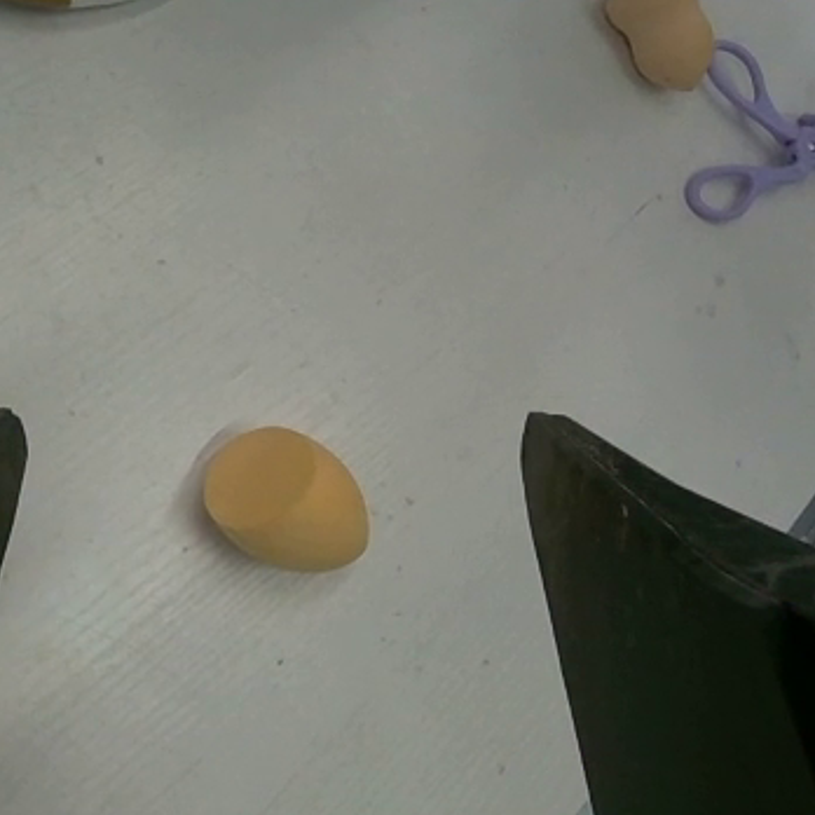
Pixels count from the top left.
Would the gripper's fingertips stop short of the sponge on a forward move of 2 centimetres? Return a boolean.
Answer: True
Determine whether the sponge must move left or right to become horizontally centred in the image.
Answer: Right.
